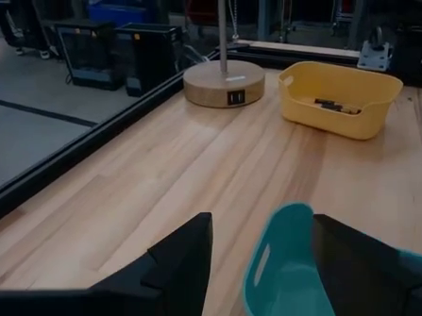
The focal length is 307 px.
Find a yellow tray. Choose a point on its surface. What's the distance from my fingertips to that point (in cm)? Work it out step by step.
Where the fingertips would meet: at (260, 226), depth ≈ 11.0 cm
Yellow tray: at (340, 97), depth ≈ 47.1 cm
Forward = object depth - fingertip depth = 47.1 - 11.0 = 36.1 cm
Right of the fingertips ≈ 15.6 cm
Down from the fingertips ≈ -13.5 cm
Total distance = √(forward² + right² + down²) = √(36.1² + 15.6² + (-13.5)²) = 41.6 cm
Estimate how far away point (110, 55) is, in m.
2.53
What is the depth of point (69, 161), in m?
0.36
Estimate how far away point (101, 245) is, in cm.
27.2
